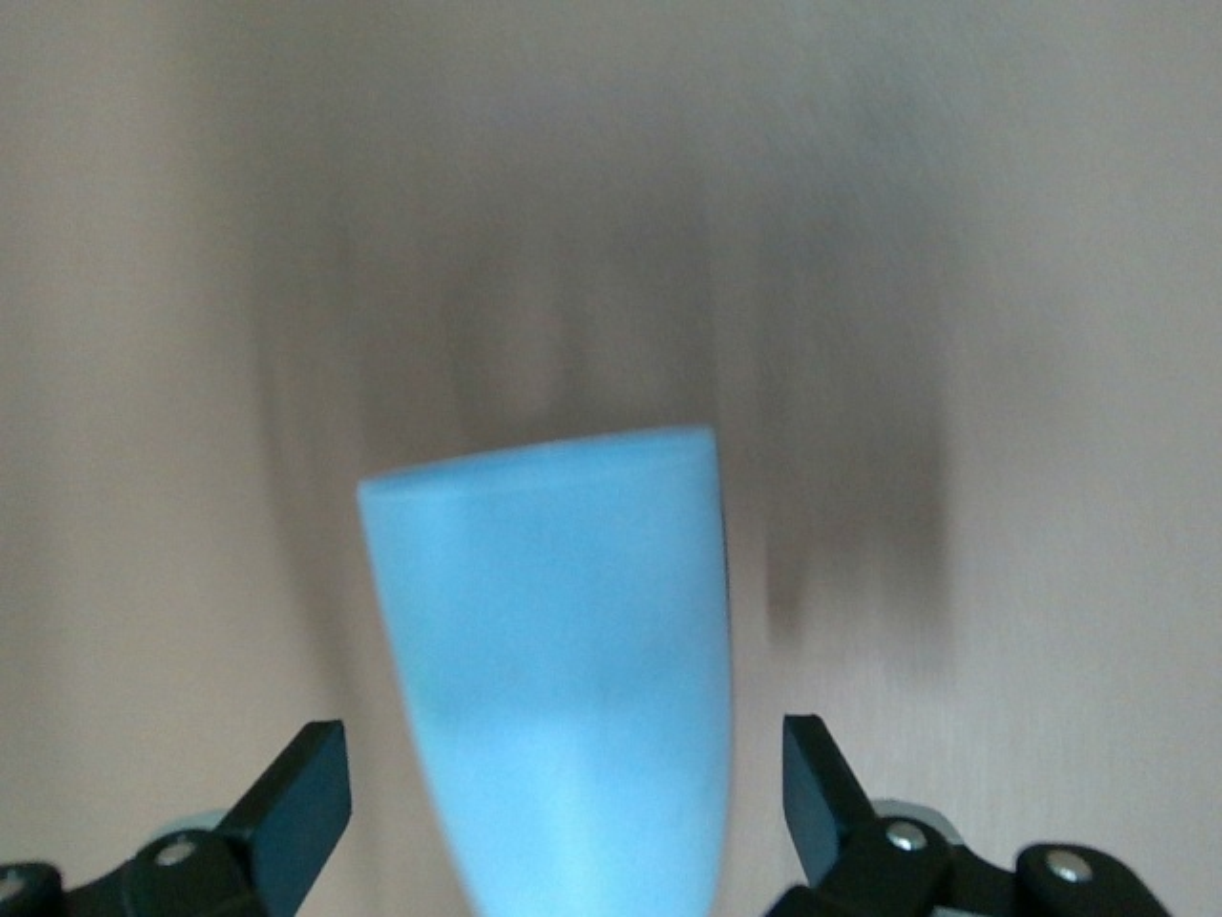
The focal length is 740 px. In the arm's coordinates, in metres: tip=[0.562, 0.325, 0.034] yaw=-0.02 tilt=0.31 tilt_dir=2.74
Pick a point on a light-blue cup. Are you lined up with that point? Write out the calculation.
Light-blue cup: at (548, 577)
Where the gripper would land: (567, 730)
Offset right in the picture ≈ 0.002 m
Offset up in the picture ≈ 0.037 m
Picture right, in the arm's axes = (cos(yaw), sin(yaw)) = (cos(-0.02), sin(-0.02)) = (1.000, -0.020)
Picture up, in the arm's axes = (-sin(yaw), cos(yaw)) = (0.020, 1.000)
Move = offset right * picture right + offset up * picture up = 0.002 * (1.000, -0.020) + 0.037 * (0.020, 1.000) = (0.003, 0.037) m
Target = tip + move = (0.562, 0.325) + (0.003, 0.037) = (0.565, 0.362) m
Length of the move = sqrt(0.003^2 + 0.037^2) = 0.037 m
Lined up (within 0.02 m)? 0.037 >= 0.02, so no
